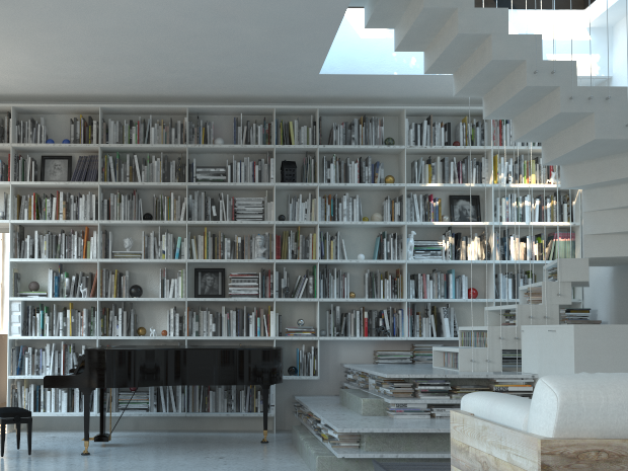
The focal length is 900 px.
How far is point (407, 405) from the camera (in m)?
6.51
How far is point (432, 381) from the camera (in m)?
6.67
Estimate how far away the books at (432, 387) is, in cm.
663.3
